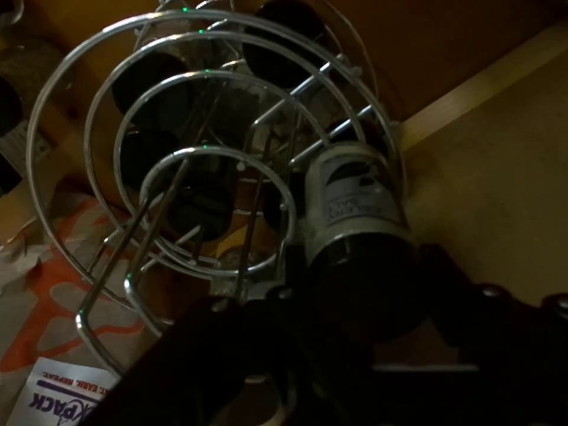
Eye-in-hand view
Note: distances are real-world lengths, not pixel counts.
How far would I have to move to get from the spot at pixel column 273, row 264 to the spot at pixel column 455, row 149 in a straight line? 15.7 cm
does the camera sit more than 13 cm from the spot at pixel column 418, row 174 yes
Estimate depth: the spot at pixel column 273, row 264. 22.7 cm
Check whether the distance from the camera to the spot at pixel column 400, row 122 exceeds 80 cm. no
How much distance separates the camera from the spot at pixel column 455, row 149? 29.6 cm
